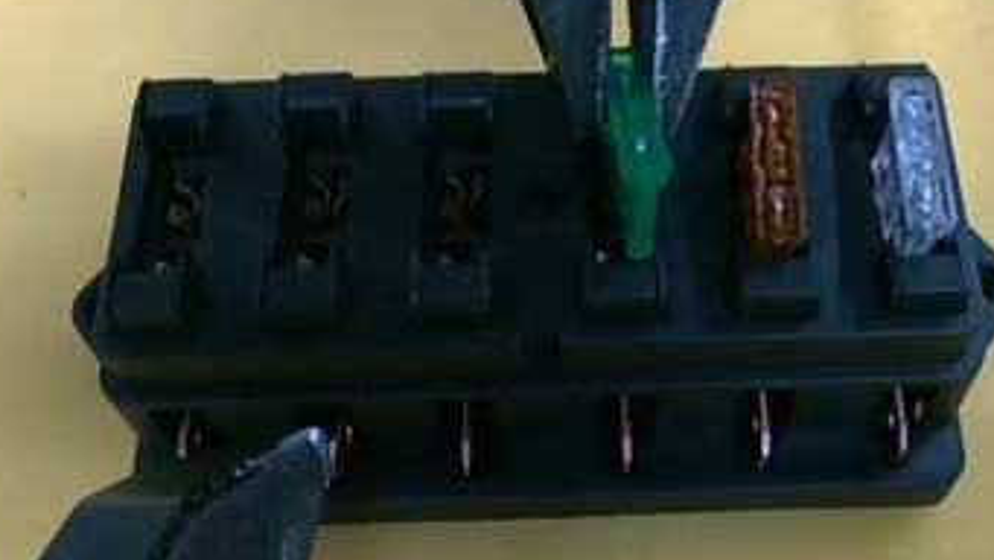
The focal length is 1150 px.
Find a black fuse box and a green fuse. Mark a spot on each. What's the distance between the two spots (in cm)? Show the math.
Black fuse box: at (380, 261), depth: about 11.6 cm
Green fuse: at (639, 144), depth: about 10.8 cm
Gap across the image: about 2.8 cm
Depth gap = 11.6 - 10.8 = 0.8 cm
Distance = sqrt(gap across the image^2 + depth gap^2) = sqrt(2.8^2 + 0.8^2) = 2.9 cm
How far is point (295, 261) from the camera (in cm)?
11.8
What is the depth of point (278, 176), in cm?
12.0
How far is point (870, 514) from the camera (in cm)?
13.5
